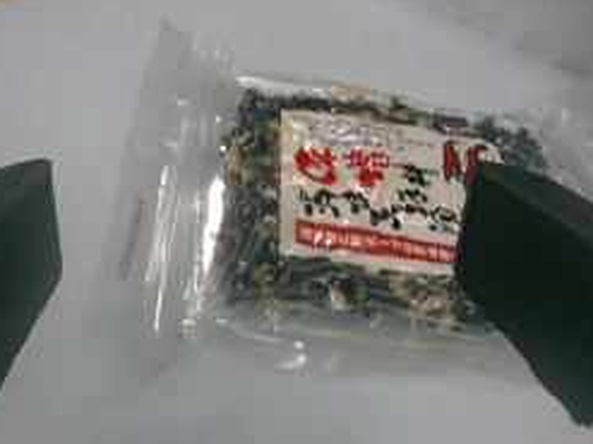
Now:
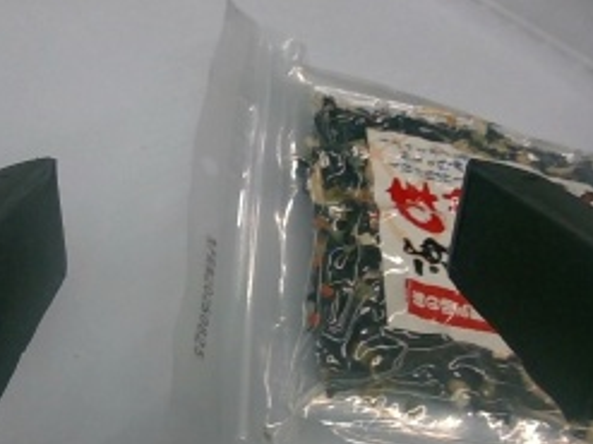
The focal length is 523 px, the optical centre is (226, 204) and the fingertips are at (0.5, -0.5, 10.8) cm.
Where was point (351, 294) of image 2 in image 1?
[252, 233]
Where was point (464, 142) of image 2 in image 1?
[368, 114]
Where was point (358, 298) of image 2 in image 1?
[258, 236]
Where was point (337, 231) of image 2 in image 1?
[245, 189]
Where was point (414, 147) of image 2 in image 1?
[321, 121]
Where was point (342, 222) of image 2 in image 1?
[250, 181]
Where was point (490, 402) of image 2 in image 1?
[361, 304]
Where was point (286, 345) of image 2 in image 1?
[196, 271]
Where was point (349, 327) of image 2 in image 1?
[249, 257]
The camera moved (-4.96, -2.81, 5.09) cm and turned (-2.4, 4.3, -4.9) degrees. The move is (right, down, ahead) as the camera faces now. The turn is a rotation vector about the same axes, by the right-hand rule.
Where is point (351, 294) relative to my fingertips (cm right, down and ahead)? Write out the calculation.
Same point in image 1: (252, 233)
Lens distortion: small
Corrected for the turn = (252, 233) rotated by (2.4, -4.3, 4.9) degrees = (211, 211)
Parallax in x = 211 - 351 = -140 px
Pixels from centre = 211 - 226 = -15 px
Depth = (focal length * move right - pixels from centre * move ahead) / parallax = (523 * (-4.96) - (-15) * 5.09) / (-140) = (-2594.08 - (-76.35)) / (-140) = -2517.73 / (-140) = 18.0 cm
Right of the camera = (x - centre x) * depth / focal length = (351 - 226) * 18.0 / 523 = 4.3 cm
Down from the camera = (y - centre y) * depth / focal length = (294 - 204) * 18.0 / 523 = 3.1 cm
Offset = (right, down, depth) - fingertips = (4.3, 3.1, 18.0) - (0.5, -0.5, 10.8) = (3.8, 3.6, 7.2) cm
Between the fingers? no
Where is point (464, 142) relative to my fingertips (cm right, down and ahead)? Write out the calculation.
Same point in image 1: (368, 114)
Lens distortion: small
Corrected for the turn = (368, 114) rotated by (2.4, -4.3, 4.9) degrees = (336, 104)
Parallax in x = 336 - 464 = -128 px
Pixels from centre = 336 - 226 = 110 px
Depth = (focal length * move right - pixels from centre * move ahead) / parallax = (523 * (-4.96) - 110 * 5.09) / (-128) = (-2594.08 - 559.9) / (-128) = -3153.98 / (-128) = 24.6 cm
Right of the camera = (x - centre x) * depth / focal length = (464 - 226) * 24.6 / 523 = 11.2 cm
Down from the camera = (y - centre y) * depth / focal length = (142 - 204) * 24.6 / 523 = -2.9 cm
Offset = (right, down, depth) - fingertips = (11.2, -2.9, 24.6) - (0.5, -0.5, 10.8) = (10.7, -2.4, 13.8) cm
Between the fingers? no
